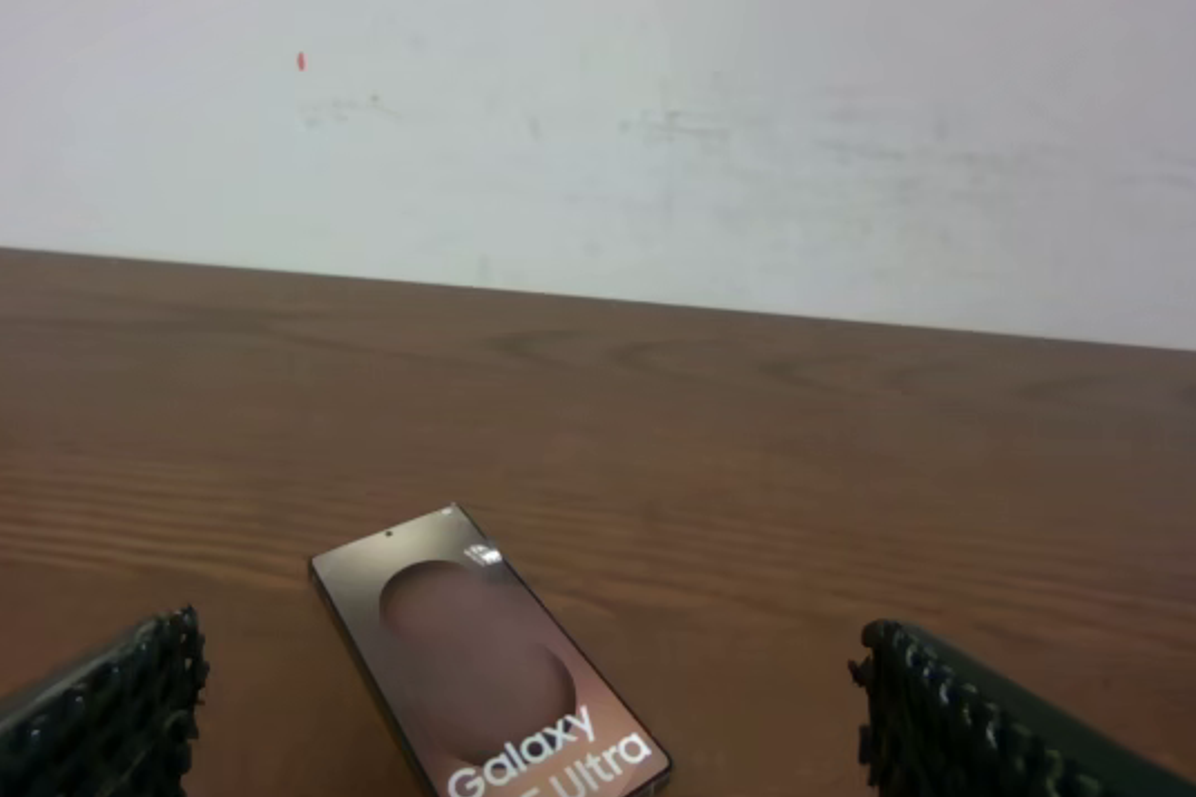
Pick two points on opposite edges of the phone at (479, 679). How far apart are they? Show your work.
True span ≈ 7.7 cm
Edge pixels: (401, 744), (553, 619)
Span in pixels = √((553 - 401)² + (744 - 619)²) = 197 px
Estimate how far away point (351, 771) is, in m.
0.249
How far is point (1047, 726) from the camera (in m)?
0.065
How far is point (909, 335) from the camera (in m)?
0.609
